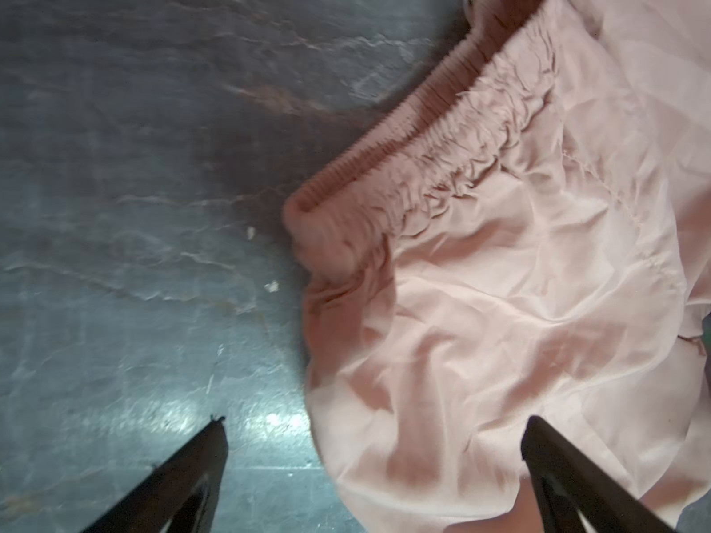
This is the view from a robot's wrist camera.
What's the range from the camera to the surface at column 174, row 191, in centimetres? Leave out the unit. 15.0
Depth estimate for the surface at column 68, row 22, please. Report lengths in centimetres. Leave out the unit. 13.2
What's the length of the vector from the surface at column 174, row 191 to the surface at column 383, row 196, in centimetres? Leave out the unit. 10.2
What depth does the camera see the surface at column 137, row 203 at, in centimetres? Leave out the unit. 14.6
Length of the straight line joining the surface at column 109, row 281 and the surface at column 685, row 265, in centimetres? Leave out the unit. 40.0
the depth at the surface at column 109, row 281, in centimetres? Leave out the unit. 14.6
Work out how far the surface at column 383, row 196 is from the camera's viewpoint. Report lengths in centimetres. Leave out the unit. 15.9
